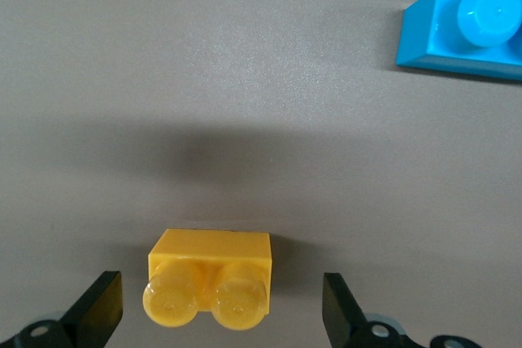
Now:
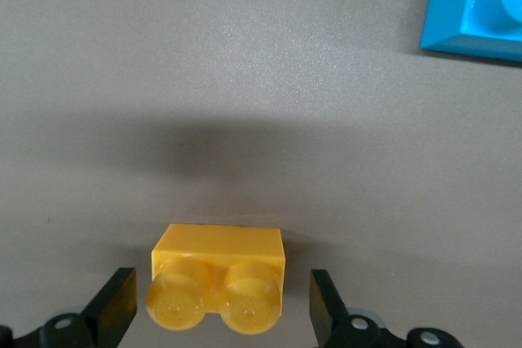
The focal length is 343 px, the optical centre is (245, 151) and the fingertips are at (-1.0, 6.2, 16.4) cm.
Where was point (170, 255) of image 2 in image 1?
[166, 257]
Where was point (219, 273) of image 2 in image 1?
[211, 274]
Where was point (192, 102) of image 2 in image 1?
[186, 115]
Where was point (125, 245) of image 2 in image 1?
[124, 248]
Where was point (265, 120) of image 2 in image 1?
[254, 131]
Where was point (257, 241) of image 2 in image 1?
[247, 245]
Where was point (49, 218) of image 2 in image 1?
[50, 221]
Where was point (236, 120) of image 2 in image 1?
[227, 131]
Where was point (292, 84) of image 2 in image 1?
[278, 98]
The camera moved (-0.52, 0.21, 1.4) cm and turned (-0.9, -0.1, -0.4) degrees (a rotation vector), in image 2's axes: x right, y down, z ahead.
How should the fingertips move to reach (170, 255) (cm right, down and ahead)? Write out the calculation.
Match in image 1: (166, 257)
Lens distortion: small
Without the rotation = (166, 257) rotated by (0.9, 0.1, 0.4) degrees = (166, 251)
Disparity in x = 166 − 170 = -4 px, too small to triangulate
Estimated depth ≈ 15.7 cm
Right of the camera = (x − centre x) × depth / focal length = (170 − 245) × 15.7 / 343 = -3.4 cm
Down from the camera = (y − centre y) × depth / focal length = (255 − 151) × 15.7 / 343 = 4.8 cm
From the fingertips = (right, down, depth) − fingertips = (-3.4, 4.8, 15.7) − (-1.0, 6.2, 16.4) = (-2.4, -1.4, -0.7) cm
If I closed now, would that point be between the fingertips? maybe
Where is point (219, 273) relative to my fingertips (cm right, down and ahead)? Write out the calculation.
Match in image 1: (211, 274)
Lens distortion: small
Without the rotation = (211, 274) rotated by (0.9, 0.1, 0.4) degrees = (211, 268)
Disparity in x = 211 − 219 = -8 px, too small to triangulate
Estimated depth ≈ 15.6 cm
Right of the camera = (x − centre x) × depth / focal length = (219 − 245) × 15.6 / 343 = -1.2 cm
Down from the camera = (y − centre y) × depth / focal length = (273 − 151) × 15.6 / 343 = 5.5 cm
From the fingertips = (right, down, depth) − fingertips = (-1.2, 5.5, 15.6) − (-1.0, 6.2, 16.4) = (-0.2, -0.7, -0.8) cm
If I closed now, would that point be between the fingertips? yes
